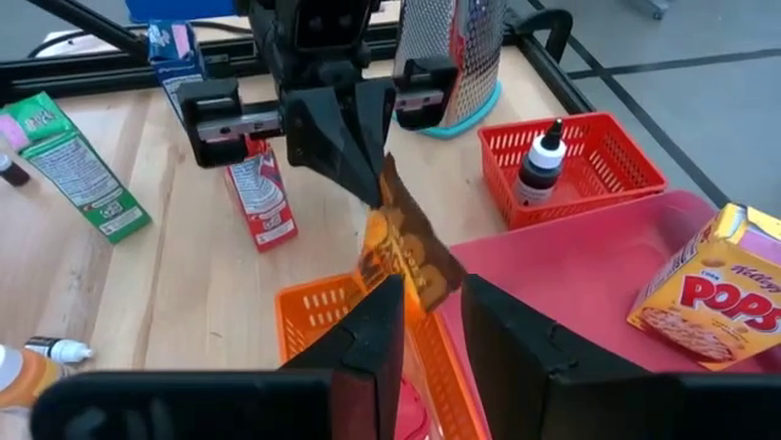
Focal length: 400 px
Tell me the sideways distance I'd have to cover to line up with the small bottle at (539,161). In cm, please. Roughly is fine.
Right 11 centimetres.

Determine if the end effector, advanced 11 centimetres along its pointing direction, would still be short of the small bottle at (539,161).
Yes.

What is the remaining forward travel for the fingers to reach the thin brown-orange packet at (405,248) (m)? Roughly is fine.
0.09 metres.

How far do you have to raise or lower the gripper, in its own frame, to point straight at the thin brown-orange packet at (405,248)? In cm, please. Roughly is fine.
Down 3 centimetres.

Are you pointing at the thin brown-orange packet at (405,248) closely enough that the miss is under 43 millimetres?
Yes.

